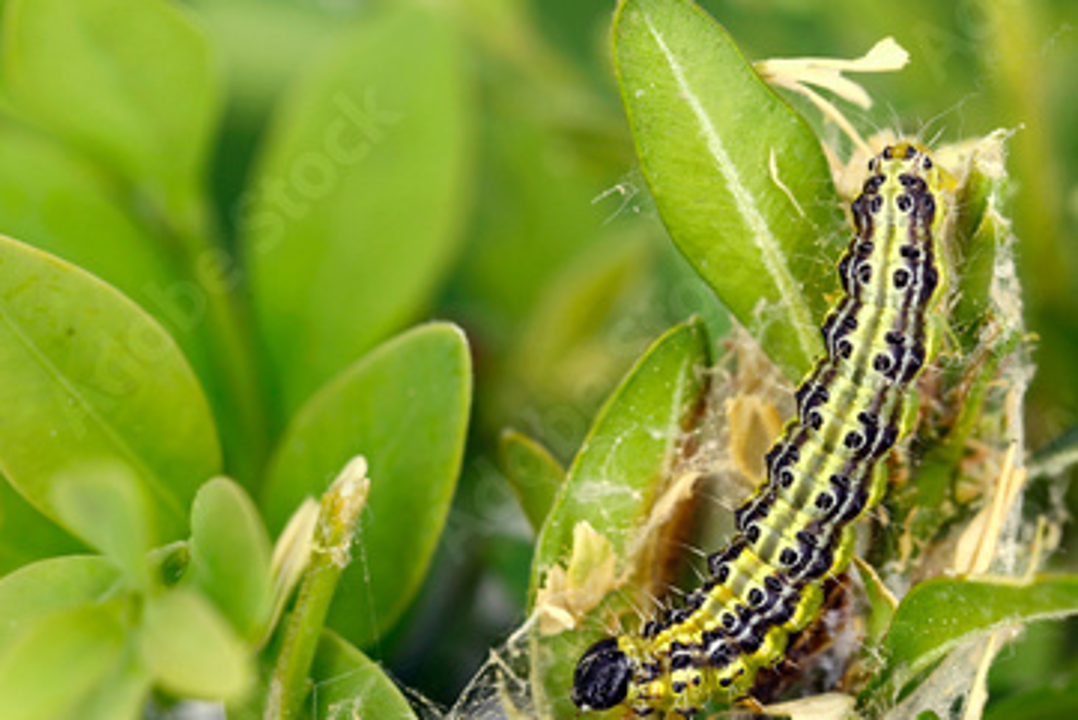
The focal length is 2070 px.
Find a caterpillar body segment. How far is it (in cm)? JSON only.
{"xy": [801, 467], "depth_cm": 10.2}
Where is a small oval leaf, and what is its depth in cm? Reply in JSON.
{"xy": [359, 198], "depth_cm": 12.3}
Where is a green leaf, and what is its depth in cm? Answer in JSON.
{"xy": [613, 524], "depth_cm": 9.9}
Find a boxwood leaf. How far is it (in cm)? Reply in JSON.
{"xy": [1055, 599], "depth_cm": 8.7}
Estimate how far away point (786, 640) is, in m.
0.10
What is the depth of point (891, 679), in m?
0.10
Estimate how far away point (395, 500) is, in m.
0.10
